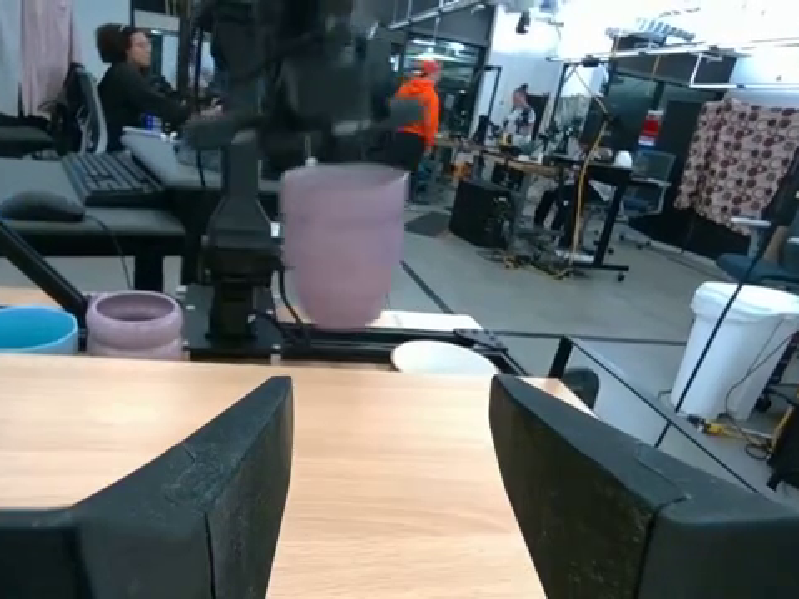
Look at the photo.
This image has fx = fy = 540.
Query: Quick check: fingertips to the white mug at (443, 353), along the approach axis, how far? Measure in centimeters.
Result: ~34 cm
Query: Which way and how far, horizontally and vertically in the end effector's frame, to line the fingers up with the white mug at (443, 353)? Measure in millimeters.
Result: 75 mm to the right / 155 mm down
